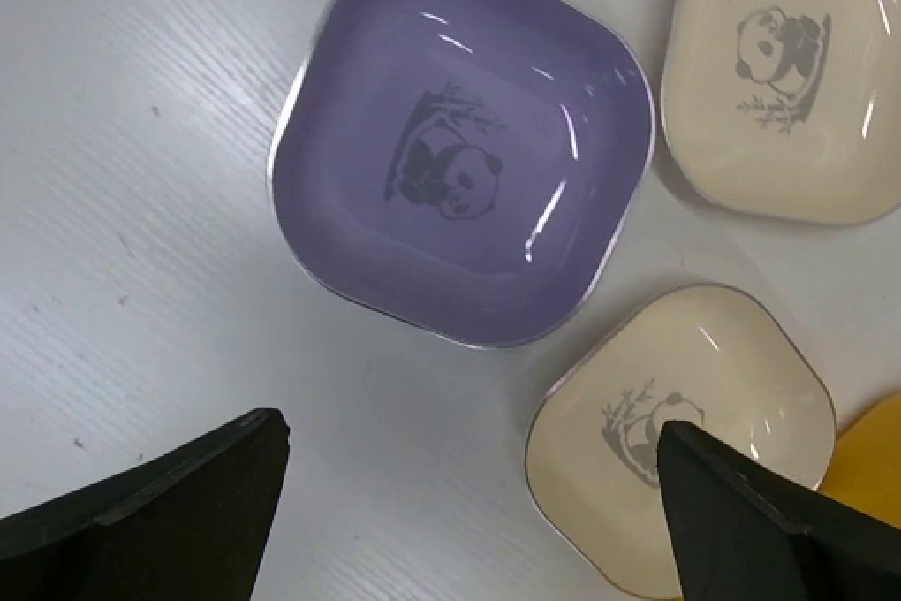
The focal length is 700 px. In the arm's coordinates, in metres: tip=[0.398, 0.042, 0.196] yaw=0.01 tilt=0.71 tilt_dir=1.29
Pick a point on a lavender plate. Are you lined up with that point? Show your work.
Lavender plate: pixel (463, 149)
Where the gripper would land if lowered straight down: (400, 320)
Offset right in the picture ≈ 0.033 m
Offset up in the picture ≈ 0.072 m
Picture right, in the arm's axes = (cos(yaw), sin(yaw)) = (cos(0.01), sin(0.01)) = (1.000, 0.010)
Picture up, in the arm's axes = (-sin(yaw), cos(yaw)) = (-0.010, 1.000)
Move = offset right × picture right + offset up × picture up = 0.033 × (1.000, 0.010) + 0.072 × (-0.010, 1.000) = (0.032, 0.072) m
New position = tip + move = (0.398, 0.042) + (0.032, 0.072) = (0.430, 0.114) m
Distance to move = √(0.032² + 0.072²) = 0.079 m
Lined up (within 0.02 m)? 0.079 ≥ 0.02, so no
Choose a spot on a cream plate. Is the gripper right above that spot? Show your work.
Cream plate: pixel (820, 39)
Where the gripper would land if lowered straight down: (400, 320)
Offset right in the picture ≈ 0.206 m
Offset up in the picture ≈ 0.127 m
Picture right, in the arm's axes = (cos(yaw), sin(yaw)) = (cos(0.01), sin(0.01)) = (1.000, 0.010)
Picture up, in the arm's axes = (-sin(yaw), cos(yaw)) = (-0.010, 1.000)
Move = offset right × picture right + offset up × picture up = 0.206 × (1.000, 0.010) + 0.127 × (-0.010, 1.000) = (0.205, 0.129) m
New position = tip + move = (0.398, 0.042) + (0.205, 0.129) = (0.603, 0.171) m
Distance to move = √(0.205² + 0.129²) = 0.242 m
Lined up (within 0.02 m)? 0.242 ≥ 0.02, so no
